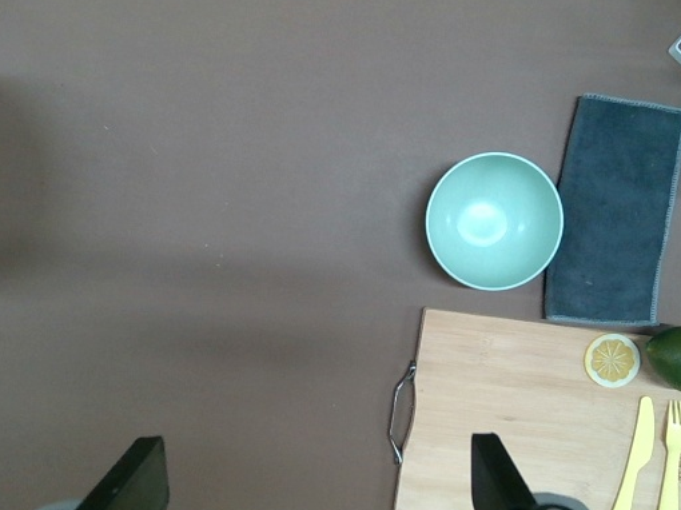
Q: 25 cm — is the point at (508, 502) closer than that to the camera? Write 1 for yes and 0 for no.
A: 1
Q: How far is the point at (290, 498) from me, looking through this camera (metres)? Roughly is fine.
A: 0.57 m
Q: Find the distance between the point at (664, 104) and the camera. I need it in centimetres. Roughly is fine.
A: 53 cm
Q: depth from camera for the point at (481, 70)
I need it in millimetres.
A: 533 mm
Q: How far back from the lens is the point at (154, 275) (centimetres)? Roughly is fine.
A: 56 cm
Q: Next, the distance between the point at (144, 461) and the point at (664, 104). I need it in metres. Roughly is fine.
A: 0.59 m
